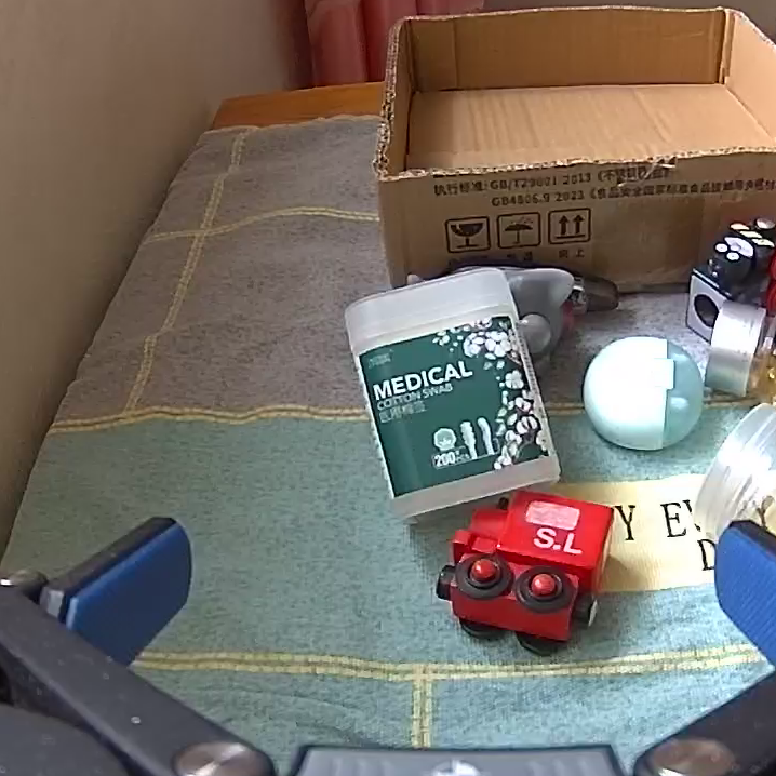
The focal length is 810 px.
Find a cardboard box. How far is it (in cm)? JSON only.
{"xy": [496, 173], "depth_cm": 35.4}
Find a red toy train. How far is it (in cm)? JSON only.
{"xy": [526, 558], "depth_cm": 26.1}
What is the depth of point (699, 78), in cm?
57.5
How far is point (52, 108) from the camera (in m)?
0.388
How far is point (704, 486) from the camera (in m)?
0.268
